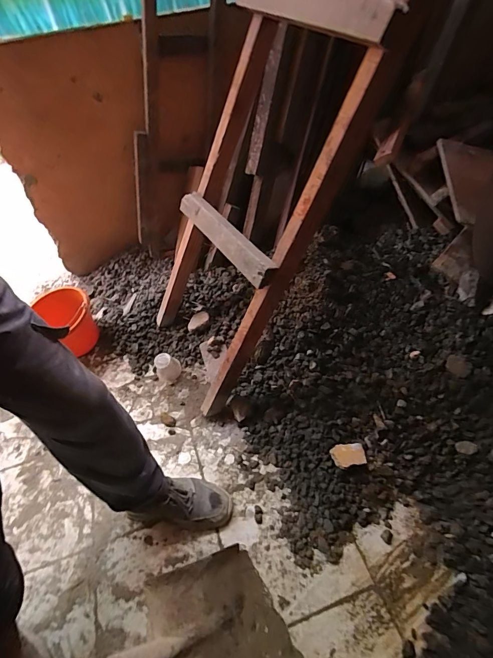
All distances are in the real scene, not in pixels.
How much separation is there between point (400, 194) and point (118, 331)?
1.063 metres

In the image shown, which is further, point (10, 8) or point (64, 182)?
point (64, 182)

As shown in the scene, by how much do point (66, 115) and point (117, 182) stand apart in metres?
0.248

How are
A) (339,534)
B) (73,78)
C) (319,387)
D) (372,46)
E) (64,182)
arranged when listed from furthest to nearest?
(64,182)
(73,78)
(319,387)
(339,534)
(372,46)

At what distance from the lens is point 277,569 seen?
0.797 metres

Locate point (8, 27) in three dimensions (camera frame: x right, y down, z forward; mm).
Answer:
(-692, -877, 1031)

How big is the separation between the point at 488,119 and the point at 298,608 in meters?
1.420

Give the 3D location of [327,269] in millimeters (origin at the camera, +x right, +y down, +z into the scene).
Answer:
(237, -174, 1037)

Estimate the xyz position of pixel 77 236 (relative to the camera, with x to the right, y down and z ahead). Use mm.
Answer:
(-677, -371, 1424)

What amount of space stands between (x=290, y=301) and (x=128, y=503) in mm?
681

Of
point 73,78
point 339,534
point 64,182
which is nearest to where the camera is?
point 339,534

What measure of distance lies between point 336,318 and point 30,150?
119.3 centimetres

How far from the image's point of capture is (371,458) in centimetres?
88.9

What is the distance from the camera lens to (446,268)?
3.355 ft

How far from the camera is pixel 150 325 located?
127.3cm

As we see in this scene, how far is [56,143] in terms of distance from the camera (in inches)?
48.48

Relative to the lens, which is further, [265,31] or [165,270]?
[165,270]

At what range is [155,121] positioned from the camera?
3.842ft

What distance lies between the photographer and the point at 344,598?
747mm

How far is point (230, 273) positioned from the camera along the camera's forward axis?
50.21 inches

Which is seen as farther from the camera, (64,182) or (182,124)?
(64,182)

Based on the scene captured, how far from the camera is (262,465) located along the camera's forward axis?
956 millimetres

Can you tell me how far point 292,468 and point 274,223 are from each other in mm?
826
